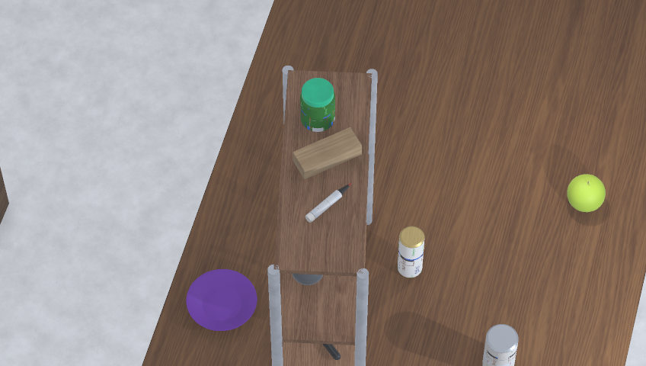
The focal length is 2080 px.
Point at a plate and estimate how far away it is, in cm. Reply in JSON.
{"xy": [221, 300], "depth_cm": 440.6}
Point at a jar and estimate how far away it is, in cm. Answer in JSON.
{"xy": [318, 104], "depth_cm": 389.5}
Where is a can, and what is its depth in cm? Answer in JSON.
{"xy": [500, 346], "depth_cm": 421.4}
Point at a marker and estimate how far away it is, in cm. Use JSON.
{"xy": [326, 203], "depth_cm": 387.0}
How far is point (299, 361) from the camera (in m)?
4.319
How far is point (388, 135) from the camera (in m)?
4.634
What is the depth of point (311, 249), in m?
3.836
